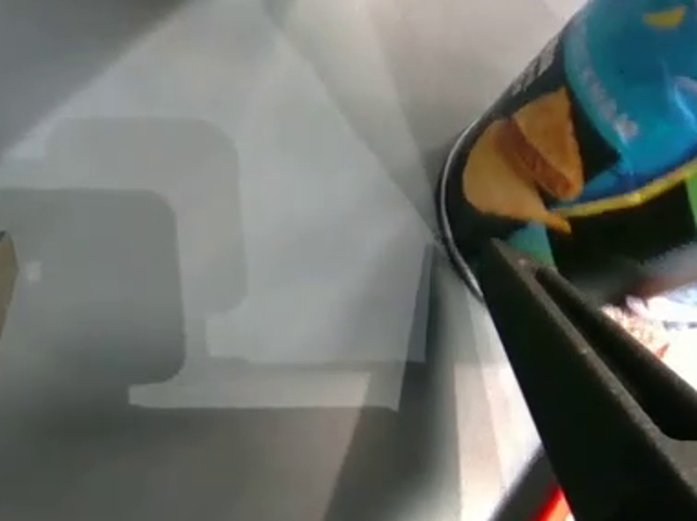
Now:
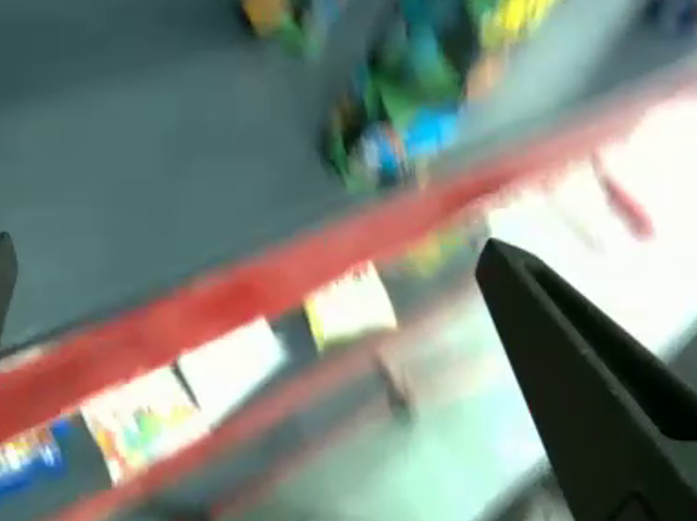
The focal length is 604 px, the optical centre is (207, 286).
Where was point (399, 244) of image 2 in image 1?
hidden
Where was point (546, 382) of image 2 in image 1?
on the gripper
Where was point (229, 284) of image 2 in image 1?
out of view
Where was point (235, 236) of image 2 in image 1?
out of view
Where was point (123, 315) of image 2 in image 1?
out of view
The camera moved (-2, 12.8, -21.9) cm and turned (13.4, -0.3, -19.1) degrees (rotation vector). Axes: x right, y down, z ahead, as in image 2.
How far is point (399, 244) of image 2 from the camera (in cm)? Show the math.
In image 1: hidden, so can't triangulate
Estimated depth ≈ 37.1 cm
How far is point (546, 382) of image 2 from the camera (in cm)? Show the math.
In image 1: it moves with the camera, so can't triangulate
Estimated depth ≈ 10.4 cm
